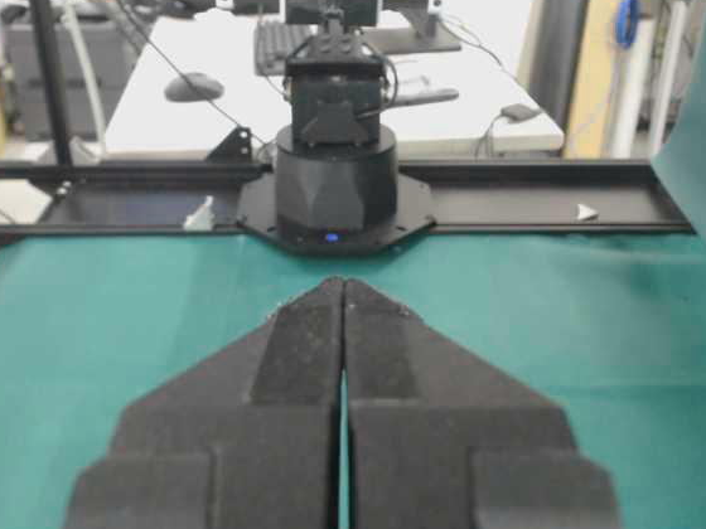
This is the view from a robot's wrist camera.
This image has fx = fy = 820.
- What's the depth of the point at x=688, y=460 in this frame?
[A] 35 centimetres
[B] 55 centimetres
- B
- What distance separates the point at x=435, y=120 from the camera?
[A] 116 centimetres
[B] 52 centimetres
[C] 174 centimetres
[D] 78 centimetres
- A
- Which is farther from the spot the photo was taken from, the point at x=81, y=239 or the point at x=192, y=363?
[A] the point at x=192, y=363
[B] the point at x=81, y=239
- B
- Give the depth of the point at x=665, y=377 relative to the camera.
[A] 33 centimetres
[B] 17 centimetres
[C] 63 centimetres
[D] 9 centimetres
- C
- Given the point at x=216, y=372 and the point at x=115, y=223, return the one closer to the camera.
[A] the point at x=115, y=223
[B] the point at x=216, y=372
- B
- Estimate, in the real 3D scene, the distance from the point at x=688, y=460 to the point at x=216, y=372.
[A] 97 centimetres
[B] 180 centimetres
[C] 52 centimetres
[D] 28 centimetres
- C
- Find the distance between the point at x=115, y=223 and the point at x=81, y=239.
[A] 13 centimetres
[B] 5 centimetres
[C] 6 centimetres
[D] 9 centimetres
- B
